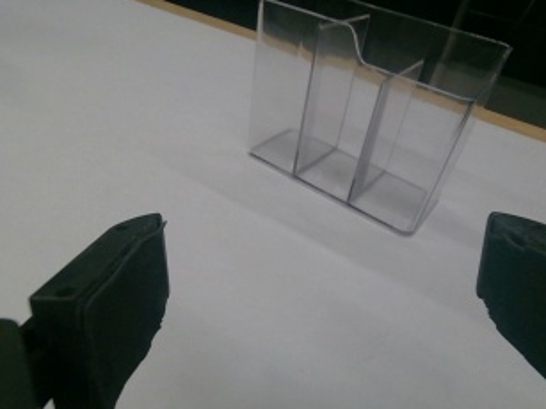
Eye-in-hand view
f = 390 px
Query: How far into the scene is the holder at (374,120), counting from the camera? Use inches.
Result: I'd estimate 8.0 in.
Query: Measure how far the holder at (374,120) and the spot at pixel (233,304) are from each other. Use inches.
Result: It's about 4.6 in.
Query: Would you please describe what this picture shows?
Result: A clear plastic holder with three compartments stands on a white surface, with two dark gripper fingers at the sides of the view.
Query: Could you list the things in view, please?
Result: A clear divided holder, a white tabletop and two gripper fingers.
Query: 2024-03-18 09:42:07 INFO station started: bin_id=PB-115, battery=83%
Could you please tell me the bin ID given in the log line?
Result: The bin ID is PB-115.
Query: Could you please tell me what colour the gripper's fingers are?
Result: The gripper's fingers are a dark colour, close to black.
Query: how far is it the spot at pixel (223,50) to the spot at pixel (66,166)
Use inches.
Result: Somewhere around 10.4 in.
